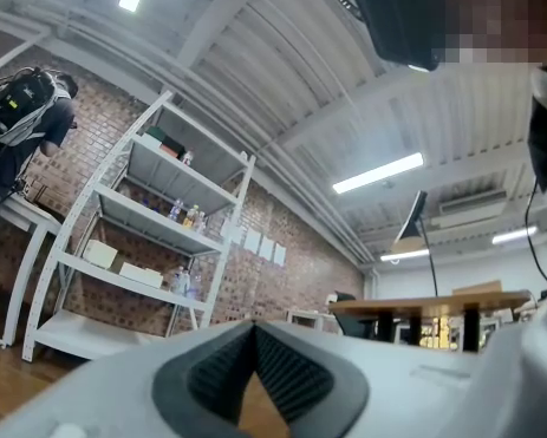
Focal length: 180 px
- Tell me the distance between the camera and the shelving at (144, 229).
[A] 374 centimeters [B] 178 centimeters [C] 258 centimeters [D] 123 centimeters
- D
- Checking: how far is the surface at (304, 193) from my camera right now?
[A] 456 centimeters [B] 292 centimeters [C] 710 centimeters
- B
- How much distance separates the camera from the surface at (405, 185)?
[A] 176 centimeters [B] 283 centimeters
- B
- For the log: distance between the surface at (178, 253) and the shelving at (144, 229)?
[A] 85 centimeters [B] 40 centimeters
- B
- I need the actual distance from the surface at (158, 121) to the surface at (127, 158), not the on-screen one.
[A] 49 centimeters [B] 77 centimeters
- A
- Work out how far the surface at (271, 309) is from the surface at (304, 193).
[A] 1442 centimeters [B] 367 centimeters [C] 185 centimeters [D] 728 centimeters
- C
